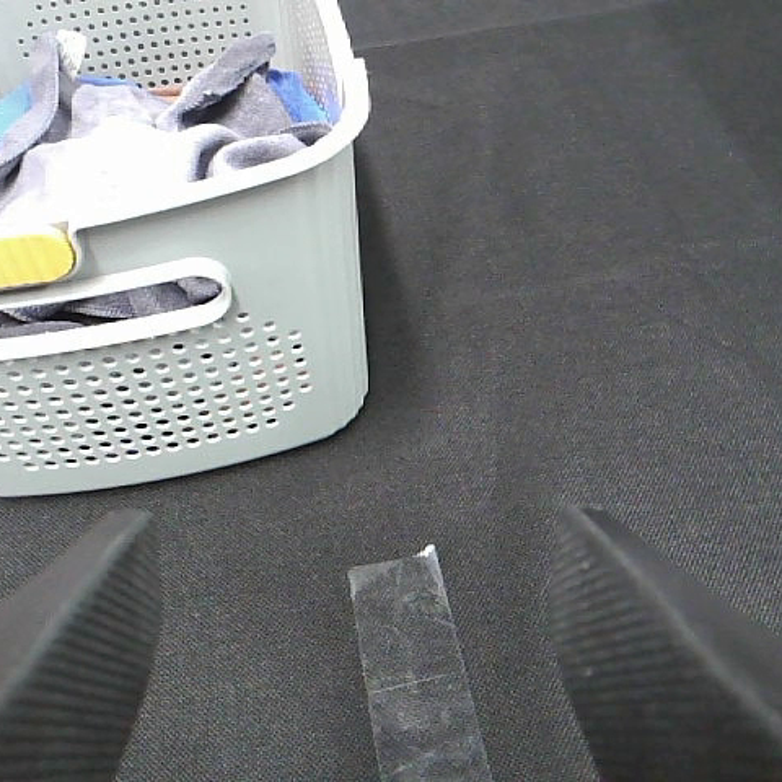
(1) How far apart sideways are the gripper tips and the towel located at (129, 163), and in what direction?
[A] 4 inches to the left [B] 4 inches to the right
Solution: A
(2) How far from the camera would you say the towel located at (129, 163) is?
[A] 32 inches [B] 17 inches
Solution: B
